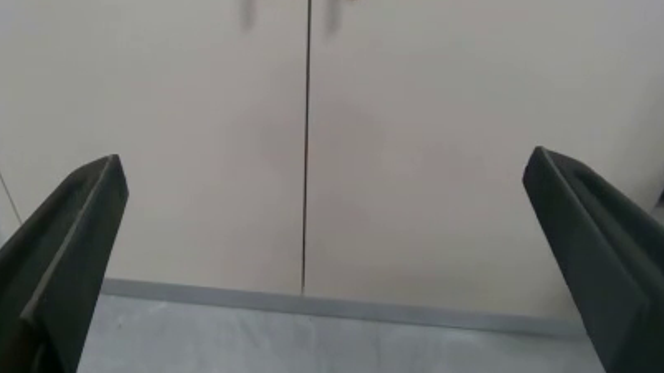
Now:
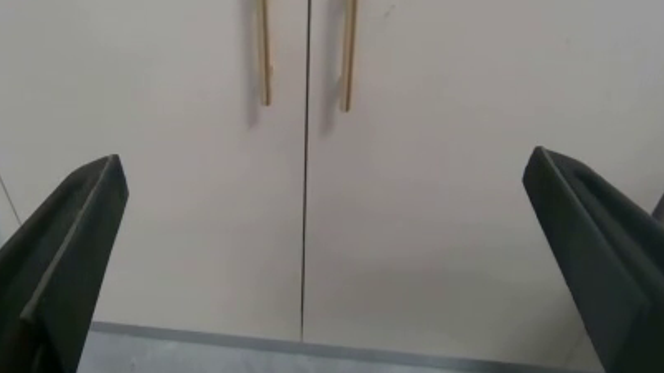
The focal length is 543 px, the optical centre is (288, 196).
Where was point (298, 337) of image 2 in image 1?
[299, 291]
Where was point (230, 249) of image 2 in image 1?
[224, 182]
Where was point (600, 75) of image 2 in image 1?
out of view
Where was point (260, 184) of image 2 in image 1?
[257, 101]
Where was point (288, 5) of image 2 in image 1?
out of view
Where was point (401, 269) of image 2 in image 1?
[413, 205]
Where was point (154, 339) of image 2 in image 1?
[144, 298]
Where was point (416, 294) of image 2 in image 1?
[428, 235]
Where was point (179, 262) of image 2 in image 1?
[168, 200]
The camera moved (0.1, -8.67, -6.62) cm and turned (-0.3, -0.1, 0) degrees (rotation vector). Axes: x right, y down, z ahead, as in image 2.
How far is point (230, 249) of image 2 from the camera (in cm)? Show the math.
Match in image 1: (224, 182)
Lens distortion: small
With the camera's turn undone = (224, 182) rotated by (0.3, 0.1, 0) degrees = (225, 179)
Parallax in y = 179 - 249 = -70 px
Pixels from centre = 179 - 196 = -17 px
Depth = (focal length * move down - pixels from centre * move ahead) / parallax = (543 * (-8.67) - (-17) * (-6.62)) / (-70) = (-4707.81 - 112.54) / (-70) = -4820.35 / (-70) = 68.9 cm
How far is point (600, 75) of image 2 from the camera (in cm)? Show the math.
Match in image 1: out of view, so can't triangulate
Depth ~ 50.6 cm
